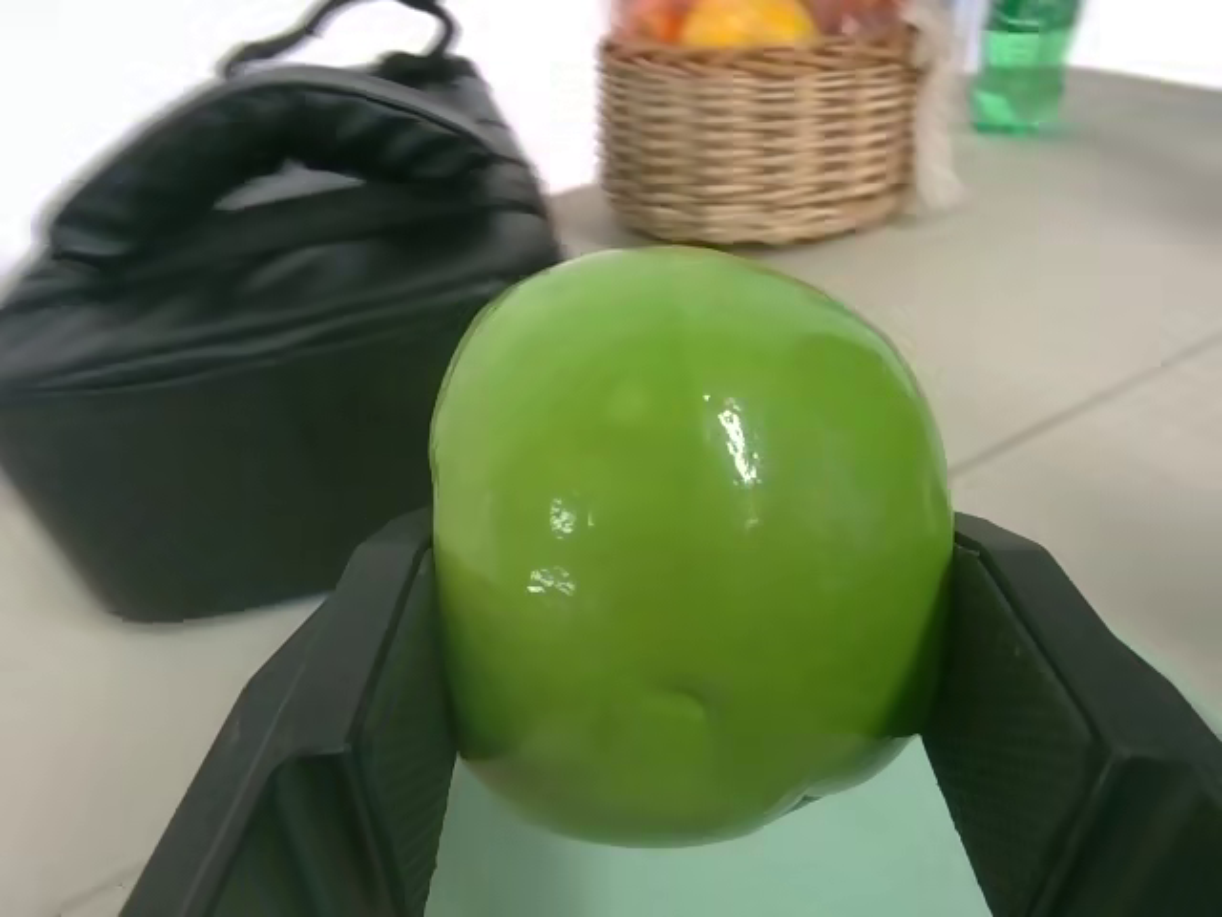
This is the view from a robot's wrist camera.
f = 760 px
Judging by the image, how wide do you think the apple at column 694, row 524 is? 54 mm
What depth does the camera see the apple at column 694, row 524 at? 69 mm
